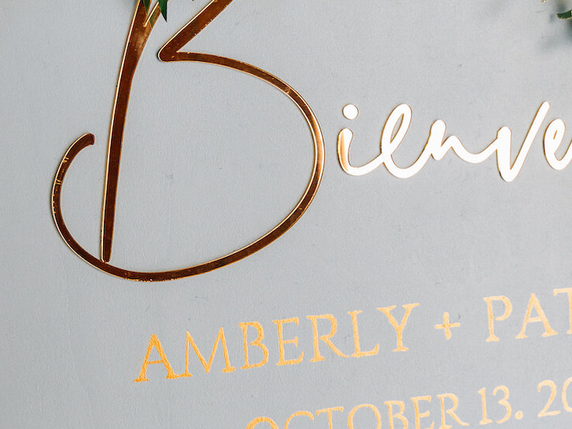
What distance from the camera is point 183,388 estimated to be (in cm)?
89

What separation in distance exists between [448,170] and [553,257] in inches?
4.9

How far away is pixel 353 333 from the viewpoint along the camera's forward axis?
913 millimetres

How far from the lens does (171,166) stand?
0.87 metres

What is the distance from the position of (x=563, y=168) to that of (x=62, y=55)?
16.9 inches

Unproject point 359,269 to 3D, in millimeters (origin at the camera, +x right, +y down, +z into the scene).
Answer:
(61, 45, 906)

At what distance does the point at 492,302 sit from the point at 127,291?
31cm

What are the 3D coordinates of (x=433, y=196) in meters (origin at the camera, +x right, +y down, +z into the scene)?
(0.12, -0.02, 0.91)

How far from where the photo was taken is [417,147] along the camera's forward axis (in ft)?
2.96

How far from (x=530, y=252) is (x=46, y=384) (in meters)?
0.41

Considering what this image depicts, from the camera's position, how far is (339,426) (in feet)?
3.02

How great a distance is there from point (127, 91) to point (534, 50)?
0.34m

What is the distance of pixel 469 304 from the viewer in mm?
932

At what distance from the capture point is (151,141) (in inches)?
34.1

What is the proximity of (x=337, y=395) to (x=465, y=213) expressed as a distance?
186 mm

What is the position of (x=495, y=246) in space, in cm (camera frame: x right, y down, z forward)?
(18, 3, 93)

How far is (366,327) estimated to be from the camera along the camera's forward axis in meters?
0.92

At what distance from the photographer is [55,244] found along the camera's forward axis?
86 cm
